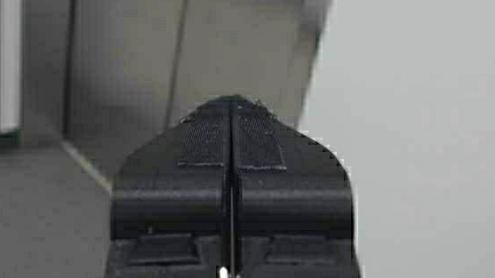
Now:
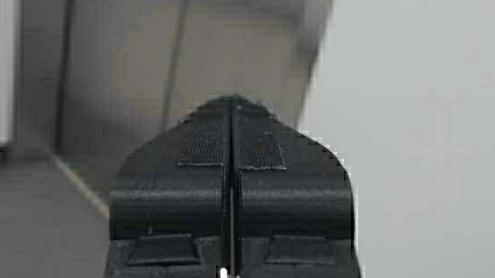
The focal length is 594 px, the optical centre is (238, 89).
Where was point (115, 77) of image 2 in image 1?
[120, 62]
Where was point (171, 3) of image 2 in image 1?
out of view
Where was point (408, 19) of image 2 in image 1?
out of view
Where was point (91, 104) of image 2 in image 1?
[97, 89]
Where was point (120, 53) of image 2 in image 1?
[124, 38]
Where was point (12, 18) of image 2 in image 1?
[16, 4]
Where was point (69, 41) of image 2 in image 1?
[74, 26]
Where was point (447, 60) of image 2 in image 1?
[450, 37]
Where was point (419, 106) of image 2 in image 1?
[422, 83]
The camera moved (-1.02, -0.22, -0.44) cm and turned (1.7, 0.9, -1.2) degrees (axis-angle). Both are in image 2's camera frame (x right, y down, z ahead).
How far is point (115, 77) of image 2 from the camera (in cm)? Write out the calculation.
In image 1: (120, 62)
Lens distortion: small
Without the rotation = (120, 62) rotated by (-1.7, -0.9, 1.2) degrees = (111, 77)
Disparity in x = 111 - 115 = -4 px, too small to triangulate
Depth ≈ 161.1 cm
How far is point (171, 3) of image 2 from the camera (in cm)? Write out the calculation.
In image 1: out of view, so can't triangulate
Depth ≈ 139.5 cm
